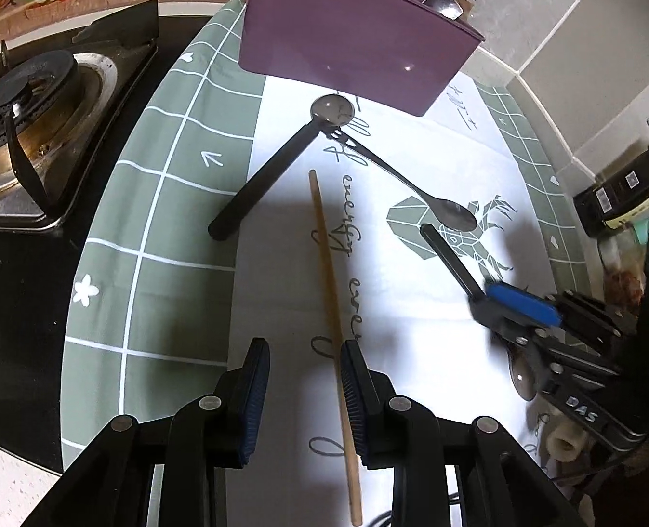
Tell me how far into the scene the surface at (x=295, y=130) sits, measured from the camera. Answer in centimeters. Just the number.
19.3
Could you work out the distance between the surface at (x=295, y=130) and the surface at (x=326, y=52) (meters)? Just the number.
0.075
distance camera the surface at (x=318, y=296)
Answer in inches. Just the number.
6.0
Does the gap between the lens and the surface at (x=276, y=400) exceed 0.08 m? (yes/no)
Yes.
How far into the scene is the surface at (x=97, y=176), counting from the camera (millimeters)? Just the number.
129
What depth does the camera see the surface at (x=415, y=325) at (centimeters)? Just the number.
16.5
